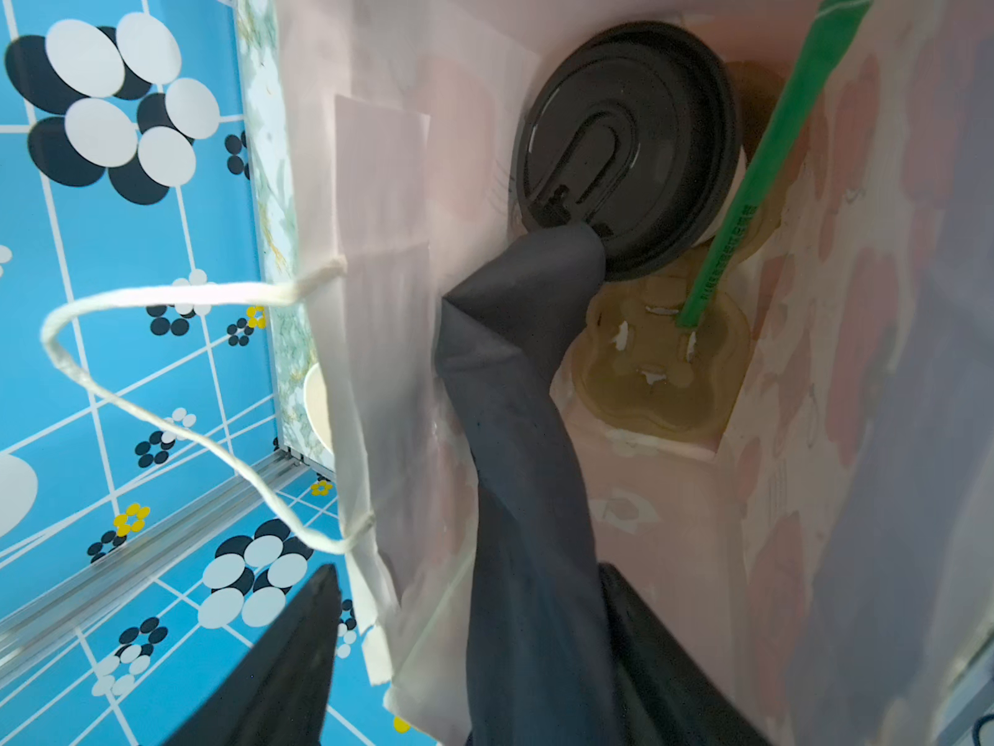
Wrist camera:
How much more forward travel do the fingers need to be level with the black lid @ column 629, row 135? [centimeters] 10 centimeters.
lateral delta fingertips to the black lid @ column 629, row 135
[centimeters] Right: 6 centimeters.
